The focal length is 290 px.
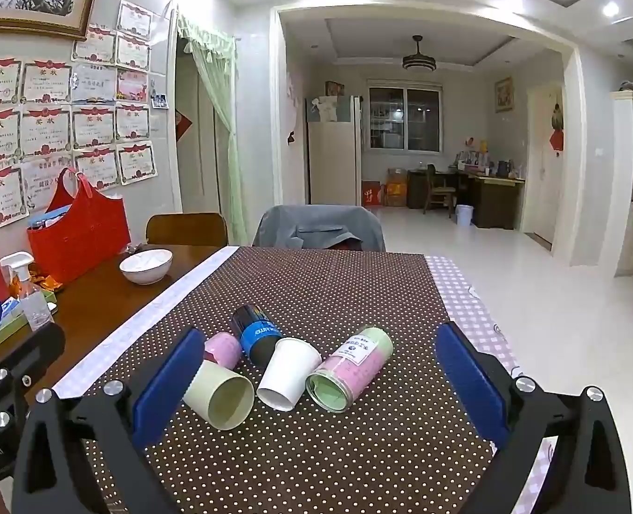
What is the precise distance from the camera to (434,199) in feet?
14.496

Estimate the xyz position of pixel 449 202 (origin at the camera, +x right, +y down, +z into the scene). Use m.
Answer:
(2.132, -0.854, 4.221)

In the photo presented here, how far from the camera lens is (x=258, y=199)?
2.574 metres

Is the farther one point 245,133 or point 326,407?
point 245,133

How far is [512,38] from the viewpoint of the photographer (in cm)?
209.0

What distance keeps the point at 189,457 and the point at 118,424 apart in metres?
0.306

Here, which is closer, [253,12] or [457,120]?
[253,12]

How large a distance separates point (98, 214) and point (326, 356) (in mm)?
936

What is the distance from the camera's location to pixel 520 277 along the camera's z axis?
2.149 meters

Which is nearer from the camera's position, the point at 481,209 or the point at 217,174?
the point at 217,174

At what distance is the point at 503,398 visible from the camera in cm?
6.3

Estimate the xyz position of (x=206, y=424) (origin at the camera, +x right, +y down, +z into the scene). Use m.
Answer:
(-0.146, 0.222, 0.315)

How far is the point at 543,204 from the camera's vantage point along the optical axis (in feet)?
9.919

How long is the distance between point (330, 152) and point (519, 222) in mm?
2922

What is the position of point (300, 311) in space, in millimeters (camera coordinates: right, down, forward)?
(-33, 112, 591)

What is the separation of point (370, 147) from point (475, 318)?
4.862 meters

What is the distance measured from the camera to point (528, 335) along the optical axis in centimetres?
143.6

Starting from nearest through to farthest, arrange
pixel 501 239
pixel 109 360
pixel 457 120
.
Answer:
pixel 109 360
pixel 501 239
pixel 457 120

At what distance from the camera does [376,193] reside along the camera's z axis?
4842 mm

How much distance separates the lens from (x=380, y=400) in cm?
35.9

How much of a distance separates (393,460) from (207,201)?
2592 mm

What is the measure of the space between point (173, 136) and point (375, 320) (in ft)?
5.352

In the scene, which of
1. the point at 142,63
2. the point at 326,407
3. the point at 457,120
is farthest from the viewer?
the point at 457,120
